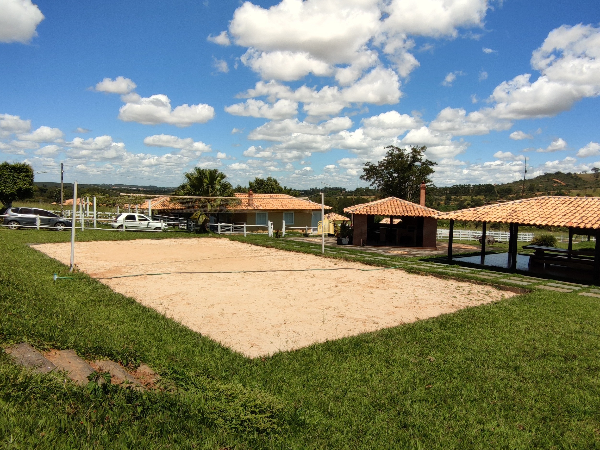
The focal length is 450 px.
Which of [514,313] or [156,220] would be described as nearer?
[514,313]

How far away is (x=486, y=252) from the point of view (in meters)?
21.0

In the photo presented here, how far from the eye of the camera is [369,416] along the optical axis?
4213mm

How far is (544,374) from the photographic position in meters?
5.26

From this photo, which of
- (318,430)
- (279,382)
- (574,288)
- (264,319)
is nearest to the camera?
(318,430)

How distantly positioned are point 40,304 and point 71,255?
18.4 ft

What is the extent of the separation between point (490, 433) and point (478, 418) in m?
0.28

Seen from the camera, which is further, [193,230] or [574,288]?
[193,230]

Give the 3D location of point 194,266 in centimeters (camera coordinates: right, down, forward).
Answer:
(-334, 135, 1454)

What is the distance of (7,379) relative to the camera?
3434mm

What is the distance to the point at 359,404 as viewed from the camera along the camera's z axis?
14.6 ft

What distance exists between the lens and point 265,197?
36137 millimetres

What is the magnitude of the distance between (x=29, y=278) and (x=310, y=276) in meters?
6.98

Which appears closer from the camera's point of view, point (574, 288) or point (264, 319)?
point (264, 319)

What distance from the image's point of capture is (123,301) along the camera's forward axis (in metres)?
8.84

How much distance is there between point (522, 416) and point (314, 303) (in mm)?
5750

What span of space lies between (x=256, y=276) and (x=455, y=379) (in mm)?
8513

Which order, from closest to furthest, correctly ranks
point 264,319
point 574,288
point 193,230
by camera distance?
1. point 264,319
2. point 574,288
3. point 193,230

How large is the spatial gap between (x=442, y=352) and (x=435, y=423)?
2174 millimetres

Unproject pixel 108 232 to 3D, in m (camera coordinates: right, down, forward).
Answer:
(-10.59, 0.41, 25.50)

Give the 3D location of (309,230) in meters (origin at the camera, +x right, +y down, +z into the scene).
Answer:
(0.86, 0.48, 35.64)

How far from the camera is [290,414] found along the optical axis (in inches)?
161

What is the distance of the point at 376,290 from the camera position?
36.8ft
